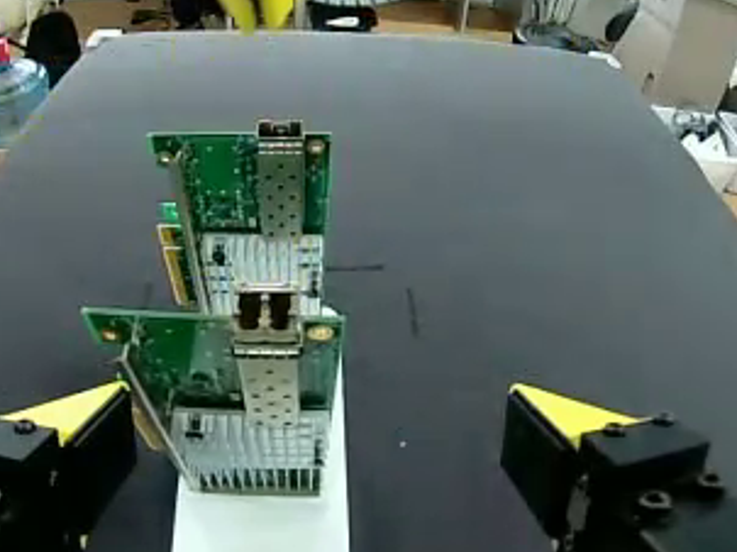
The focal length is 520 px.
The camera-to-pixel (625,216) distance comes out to 39 cm.
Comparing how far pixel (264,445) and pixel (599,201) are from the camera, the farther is pixel (599,201).
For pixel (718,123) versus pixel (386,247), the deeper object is pixel (718,123).
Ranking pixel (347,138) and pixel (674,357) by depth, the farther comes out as pixel (347,138).
